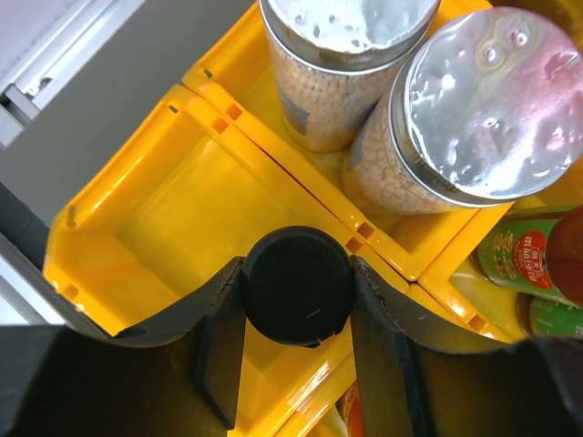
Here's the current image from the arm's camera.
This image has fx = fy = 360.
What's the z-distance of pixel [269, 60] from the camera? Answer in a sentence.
The depth at pixel [269, 60] is 0.243 meters.
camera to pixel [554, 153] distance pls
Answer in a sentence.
In camera coordinates, pixel [554, 153] has a depth of 0.101 meters.
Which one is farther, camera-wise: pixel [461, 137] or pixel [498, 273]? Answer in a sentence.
Checking pixel [461, 137] against pixel [498, 273], the farther from the camera turns out to be pixel [498, 273].
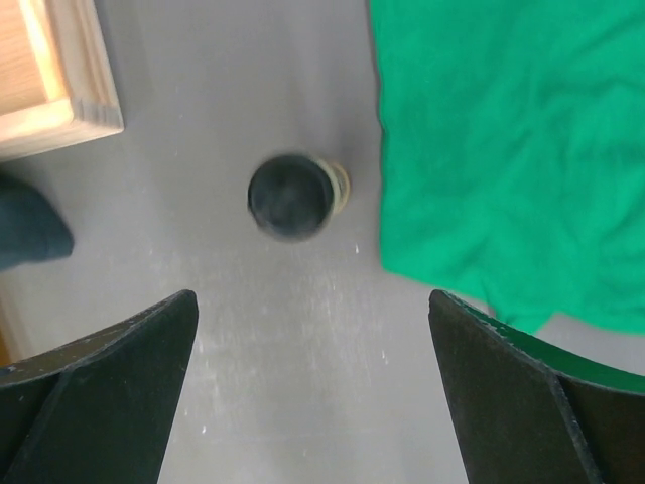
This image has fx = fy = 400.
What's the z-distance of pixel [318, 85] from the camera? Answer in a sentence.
The depth at pixel [318, 85] is 0.272 meters.
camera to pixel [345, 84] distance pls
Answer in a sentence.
In camera coordinates, pixel [345, 84] has a depth of 0.269 meters.
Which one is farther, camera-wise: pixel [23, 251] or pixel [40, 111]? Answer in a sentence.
Checking pixel [23, 251] against pixel [40, 111], the farther from the camera turns out to be pixel [23, 251].
